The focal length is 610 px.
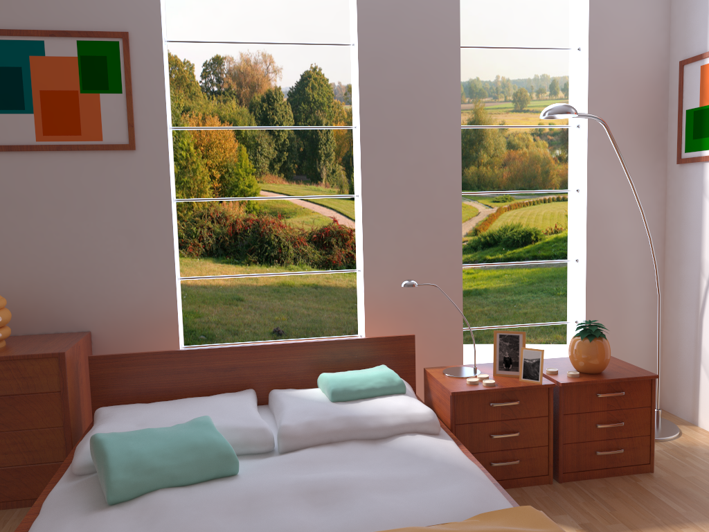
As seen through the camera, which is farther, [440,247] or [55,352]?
[440,247]

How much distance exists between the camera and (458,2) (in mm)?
2983

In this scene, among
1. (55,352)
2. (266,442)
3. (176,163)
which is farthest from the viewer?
(176,163)

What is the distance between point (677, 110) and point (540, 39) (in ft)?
6.54

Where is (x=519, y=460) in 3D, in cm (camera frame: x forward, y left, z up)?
(249, -67, -79)

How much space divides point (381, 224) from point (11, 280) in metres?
1.71

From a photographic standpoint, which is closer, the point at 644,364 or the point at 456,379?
the point at 456,379

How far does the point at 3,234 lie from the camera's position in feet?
8.92

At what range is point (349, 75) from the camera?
16.3ft

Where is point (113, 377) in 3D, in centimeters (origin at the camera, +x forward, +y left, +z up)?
(262, 103, -47)

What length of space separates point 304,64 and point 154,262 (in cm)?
267

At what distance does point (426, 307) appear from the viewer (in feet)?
10.2

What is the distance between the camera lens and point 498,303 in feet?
16.9

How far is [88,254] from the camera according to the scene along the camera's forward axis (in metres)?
2.79

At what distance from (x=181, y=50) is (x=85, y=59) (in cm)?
213

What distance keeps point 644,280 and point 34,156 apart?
10.1 feet

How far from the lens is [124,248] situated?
9.23ft

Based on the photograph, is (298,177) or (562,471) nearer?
(562,471)

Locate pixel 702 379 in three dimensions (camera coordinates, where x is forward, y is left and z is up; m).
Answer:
(3.08, -1.74, -0.57)

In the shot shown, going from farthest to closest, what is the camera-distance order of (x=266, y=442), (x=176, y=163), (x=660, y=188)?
(x=176, y=163) > (x=660, y=188) > (x=266, y=442)

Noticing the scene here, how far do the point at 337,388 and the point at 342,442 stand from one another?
0.27 metres

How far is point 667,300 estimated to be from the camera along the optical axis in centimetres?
331

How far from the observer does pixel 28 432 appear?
2428 mm
